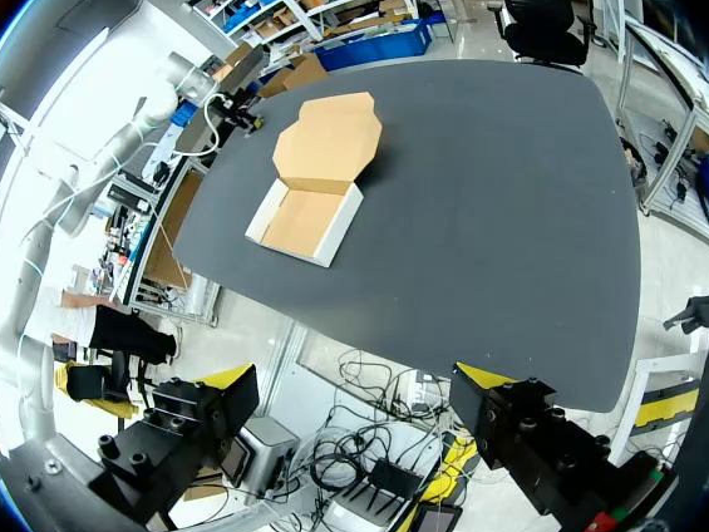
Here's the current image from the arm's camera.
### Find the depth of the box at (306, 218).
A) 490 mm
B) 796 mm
A

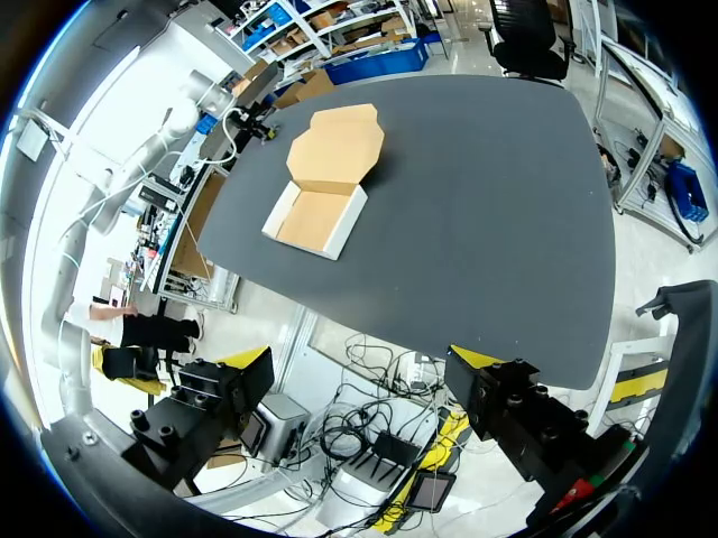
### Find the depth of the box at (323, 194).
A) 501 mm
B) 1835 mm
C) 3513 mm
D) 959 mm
A

